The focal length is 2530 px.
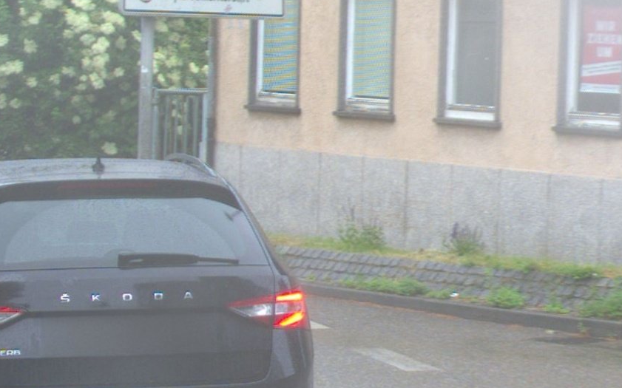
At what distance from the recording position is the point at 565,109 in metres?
24.8

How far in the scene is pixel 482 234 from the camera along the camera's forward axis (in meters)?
22.9

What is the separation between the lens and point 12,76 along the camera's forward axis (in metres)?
37.5

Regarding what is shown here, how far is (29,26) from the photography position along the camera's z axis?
1515 inches

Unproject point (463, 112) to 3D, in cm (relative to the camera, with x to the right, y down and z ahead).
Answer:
(156, -83, 2605)

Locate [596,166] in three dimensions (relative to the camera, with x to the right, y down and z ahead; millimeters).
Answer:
(2768, -261, 24509)

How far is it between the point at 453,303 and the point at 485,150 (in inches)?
223

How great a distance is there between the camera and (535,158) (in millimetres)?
25182

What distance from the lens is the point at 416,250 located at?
2294cm

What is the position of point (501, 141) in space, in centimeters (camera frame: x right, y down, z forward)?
(192, -53, 2557)

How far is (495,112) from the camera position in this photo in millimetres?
25731

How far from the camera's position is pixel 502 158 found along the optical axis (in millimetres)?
25564

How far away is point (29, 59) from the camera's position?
37.6 m
